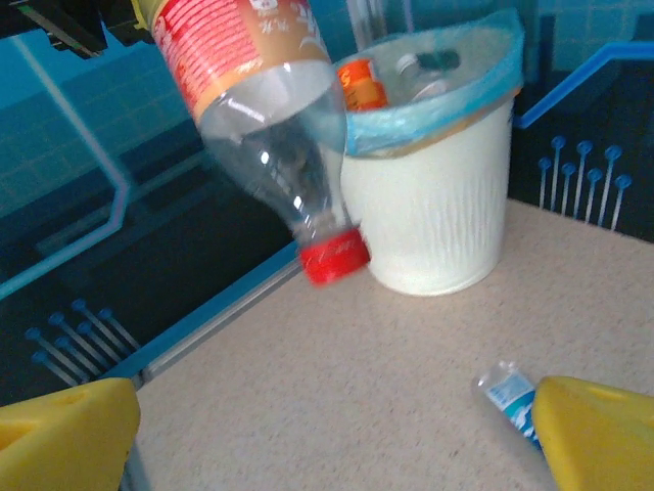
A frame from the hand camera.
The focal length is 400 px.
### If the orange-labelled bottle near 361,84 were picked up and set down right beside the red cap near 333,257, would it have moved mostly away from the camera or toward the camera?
toward the camera

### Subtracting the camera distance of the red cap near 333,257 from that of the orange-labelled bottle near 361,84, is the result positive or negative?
positive

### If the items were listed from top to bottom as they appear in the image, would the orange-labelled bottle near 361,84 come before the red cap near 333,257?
yes

